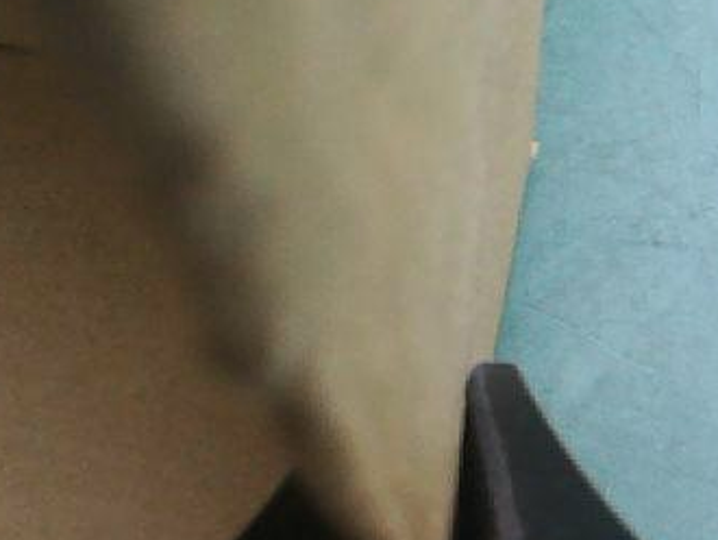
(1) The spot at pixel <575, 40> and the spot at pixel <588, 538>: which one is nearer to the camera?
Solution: The spot at pixel <588, 538>.
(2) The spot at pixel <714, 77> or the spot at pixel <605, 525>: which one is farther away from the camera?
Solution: The spot at pixel <714, 77>.
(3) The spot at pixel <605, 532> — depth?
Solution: About 8.6 cm.
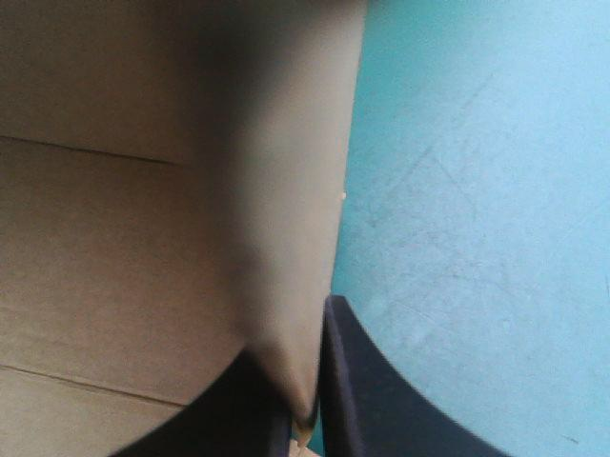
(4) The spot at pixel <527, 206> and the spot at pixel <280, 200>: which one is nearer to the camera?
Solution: The spot at pixel <280, 200>.
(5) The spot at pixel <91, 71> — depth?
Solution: About 19.6 cm.
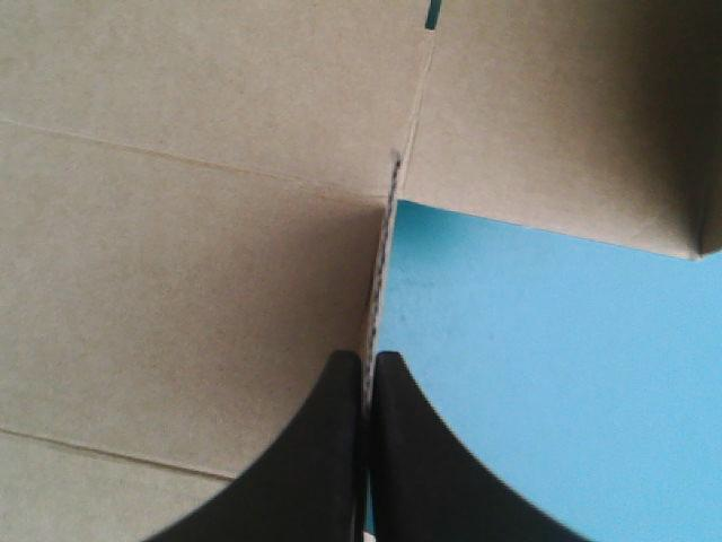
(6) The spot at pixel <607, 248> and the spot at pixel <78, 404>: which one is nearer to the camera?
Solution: The spot at pixel <78, 404>.
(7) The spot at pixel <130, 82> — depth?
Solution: About 23.0 cm.
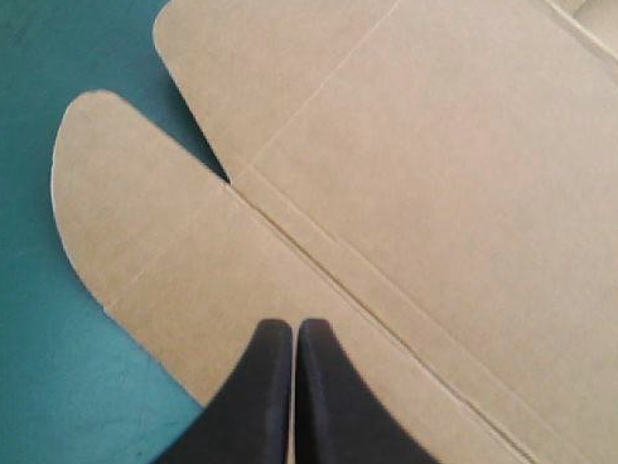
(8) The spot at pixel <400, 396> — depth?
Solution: About 32.9 cm.
